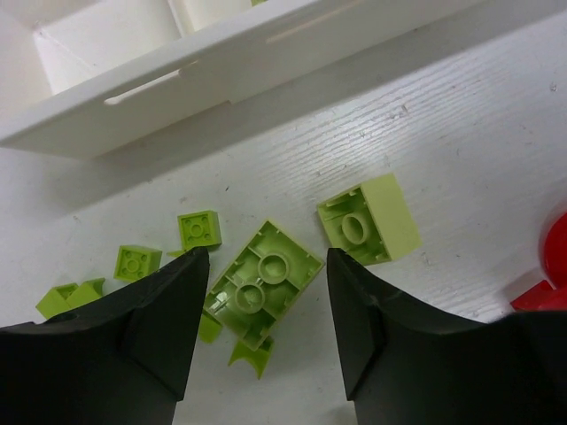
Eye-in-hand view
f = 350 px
Suppose the image is rotated so its left edge becomes the top edge. Would the lime-green lego brick located at <367, 220> be below or above the green brick located at <138, 261>?
[1] above [2] below
Answer: [2]
Suppose the green brick located at <138, 261> and the lime-green lego brick located at <367, 220> switched positions. On which side of the green brick located at <138, 261> would the lime-green lego brick located at <367, 220> then be, right or left?
[1] right [2] left
Answer: [2]
